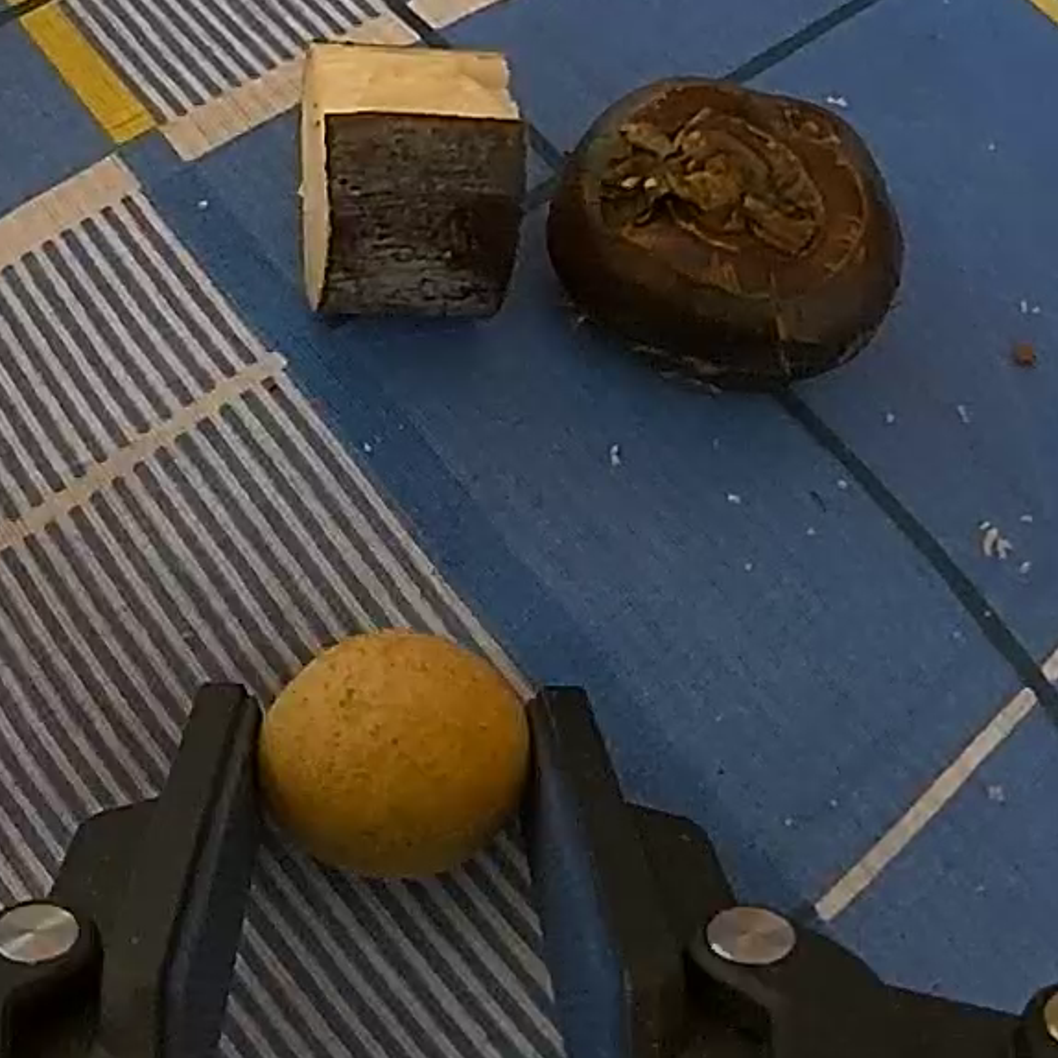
Out of the round dark-brown fruit @ (723, 233) and the speckled matte skin @ (397, 754), which is the smaller object in actual size?
The speckled matte skin

Centring the round dark-brown fruit @ (723, 233) horizontally in the frame: does it need to travel right or left?
Left

To get the speckled matte skin @ (397, 754) over to the round dark-brown fruit @ (723, 233), would it have to go right or left in the image?
Right

The cut dark-skinned chunk @ (415, 211) is where the round dark-brown fruit @ (723, 233) has to end up. Which way does it move, left or right?
Left

